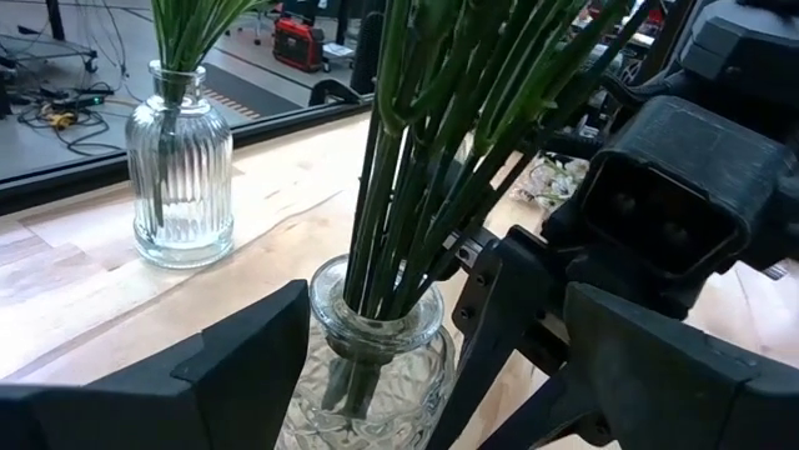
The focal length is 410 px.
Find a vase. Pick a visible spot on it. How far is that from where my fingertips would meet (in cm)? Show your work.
Where the fingertips would meet: pixel (440, 299), depth: about 11.0 cm
Vase: pixel (195, 211), depth: about 27.1 cm
Ahead = object depth - fingertip depth = 27.1 - 11.0 = 16.1 cm
Right of the fingertips: about -15.0 cm
Down from the fingertips: about -3.0 cm
Distance = sqrt(ahead^2 + right^2 + down^2) = sqrt(16.1^2 + (-15.0)^2 + (-3.0)^2) = 22.2 cm
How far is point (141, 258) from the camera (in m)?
0.241
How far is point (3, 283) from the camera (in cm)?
20.9
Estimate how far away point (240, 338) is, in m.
0.073
